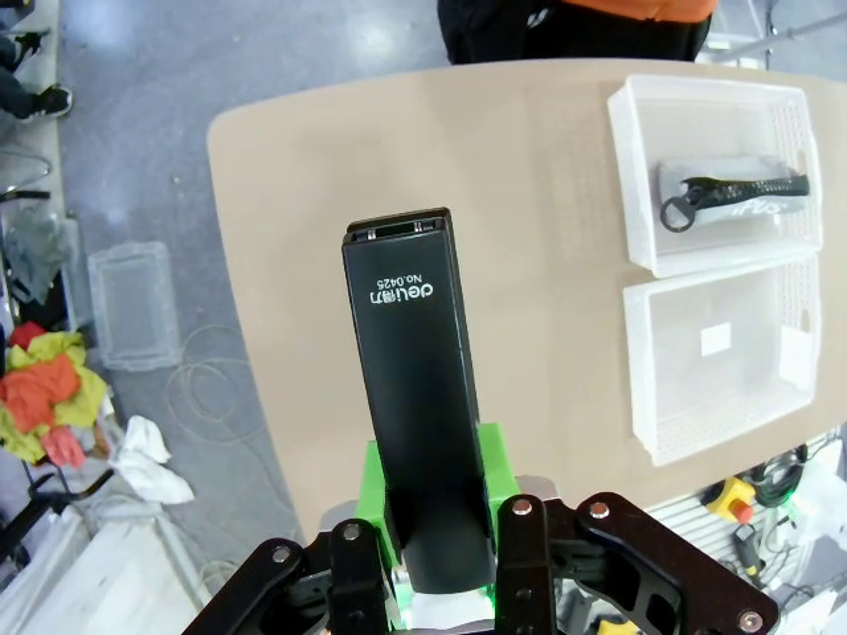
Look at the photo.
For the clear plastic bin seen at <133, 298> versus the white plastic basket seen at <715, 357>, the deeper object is the clear plastic bin.
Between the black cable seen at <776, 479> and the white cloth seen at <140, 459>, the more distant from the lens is the white cloth.
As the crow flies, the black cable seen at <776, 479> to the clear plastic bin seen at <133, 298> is 179.5 cm.
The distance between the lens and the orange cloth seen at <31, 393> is 112.7 cm.
